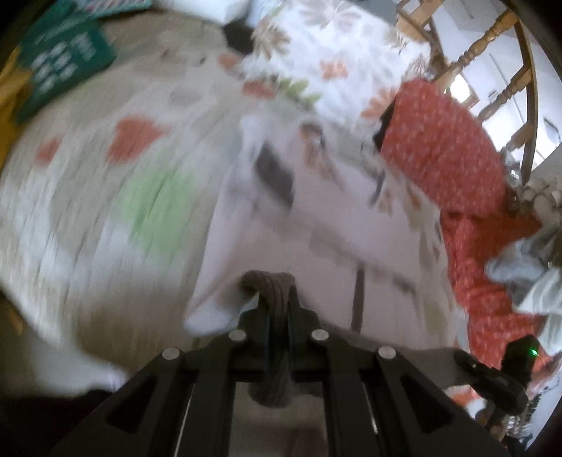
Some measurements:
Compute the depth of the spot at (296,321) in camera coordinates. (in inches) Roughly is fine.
4 inches.
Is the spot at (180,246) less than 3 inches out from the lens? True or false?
False.
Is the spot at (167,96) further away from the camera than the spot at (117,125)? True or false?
True.
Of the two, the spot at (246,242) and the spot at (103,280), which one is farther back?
The spot at (246,242).
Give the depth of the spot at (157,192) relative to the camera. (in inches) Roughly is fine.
7 inches.
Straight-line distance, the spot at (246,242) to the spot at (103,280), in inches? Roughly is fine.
6 inches.
